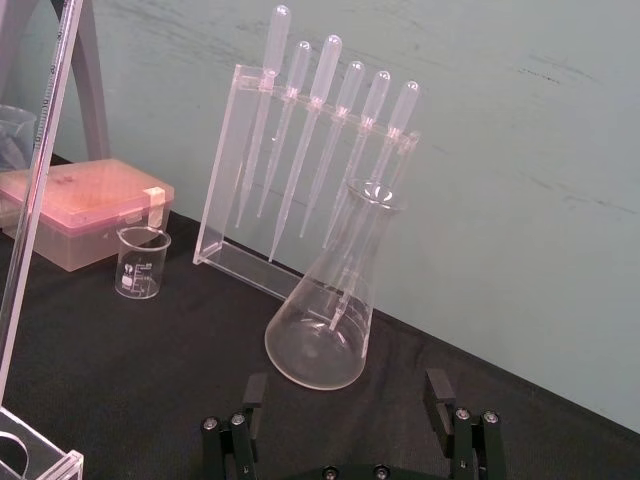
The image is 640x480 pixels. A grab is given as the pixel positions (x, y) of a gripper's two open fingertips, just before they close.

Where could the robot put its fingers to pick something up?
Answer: [[99, 264], [178, 271]]

